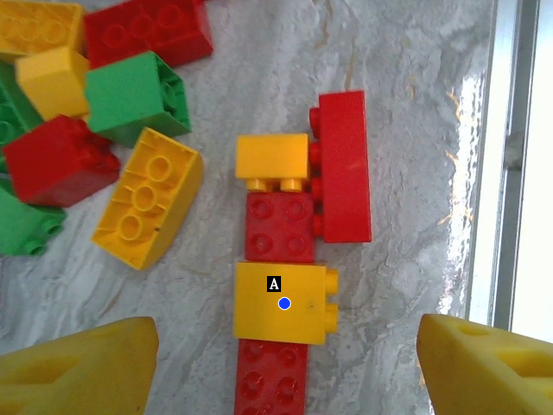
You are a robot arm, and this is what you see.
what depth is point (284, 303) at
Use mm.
140 mm.
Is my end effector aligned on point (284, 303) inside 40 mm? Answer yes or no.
Yes.
